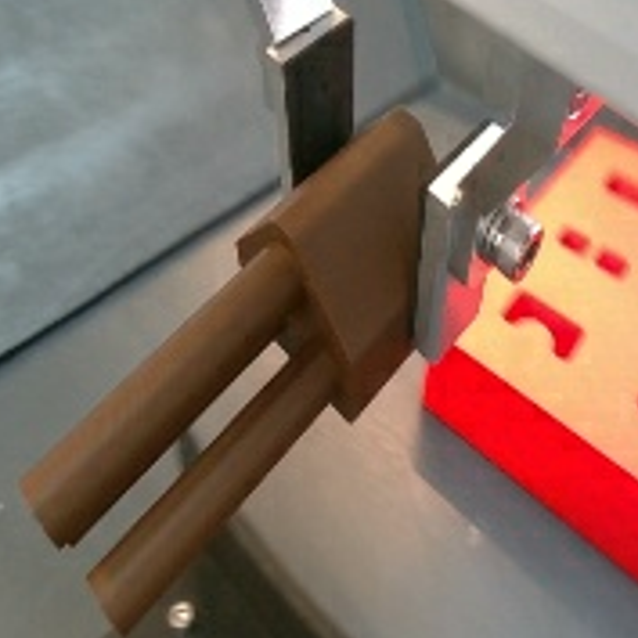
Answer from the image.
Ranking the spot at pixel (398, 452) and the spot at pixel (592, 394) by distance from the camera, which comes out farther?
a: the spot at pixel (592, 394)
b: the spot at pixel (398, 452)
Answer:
b: the spot at pixel (398, 452)
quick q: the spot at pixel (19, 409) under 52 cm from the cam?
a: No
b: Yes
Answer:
b: Yes
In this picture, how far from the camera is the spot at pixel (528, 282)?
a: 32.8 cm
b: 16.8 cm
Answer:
a: 32.8 cm
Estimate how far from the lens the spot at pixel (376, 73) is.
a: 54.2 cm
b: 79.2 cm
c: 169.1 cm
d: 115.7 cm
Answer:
a: 54.2 cm
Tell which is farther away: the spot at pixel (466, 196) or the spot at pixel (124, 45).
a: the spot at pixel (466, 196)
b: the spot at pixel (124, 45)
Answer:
b: the spot at pixel (124, 45)
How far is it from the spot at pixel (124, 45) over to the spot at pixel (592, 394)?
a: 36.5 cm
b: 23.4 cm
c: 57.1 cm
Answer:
a: 36.5 cm
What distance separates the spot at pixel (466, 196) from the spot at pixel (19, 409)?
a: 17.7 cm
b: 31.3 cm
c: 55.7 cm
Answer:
b: 31.3 cm
